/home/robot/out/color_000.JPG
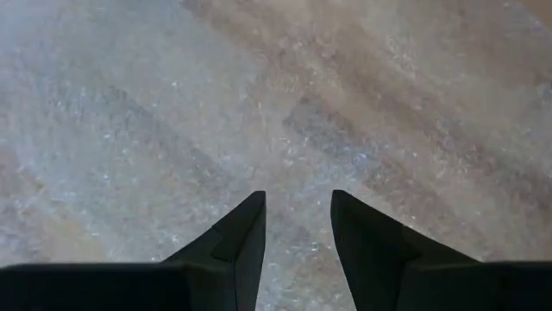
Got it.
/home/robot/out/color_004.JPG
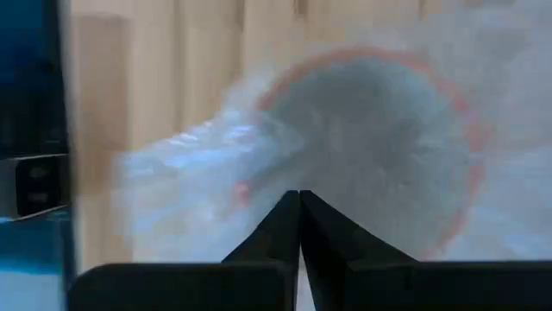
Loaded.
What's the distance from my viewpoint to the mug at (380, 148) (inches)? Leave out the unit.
7.7
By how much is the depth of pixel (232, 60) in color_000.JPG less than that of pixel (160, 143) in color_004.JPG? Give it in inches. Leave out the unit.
1.4
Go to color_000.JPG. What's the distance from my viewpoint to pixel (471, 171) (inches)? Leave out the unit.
6.4
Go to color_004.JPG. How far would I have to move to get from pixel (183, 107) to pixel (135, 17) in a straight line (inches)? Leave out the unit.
2.8
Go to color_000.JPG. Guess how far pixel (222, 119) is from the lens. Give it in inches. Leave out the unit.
6.7
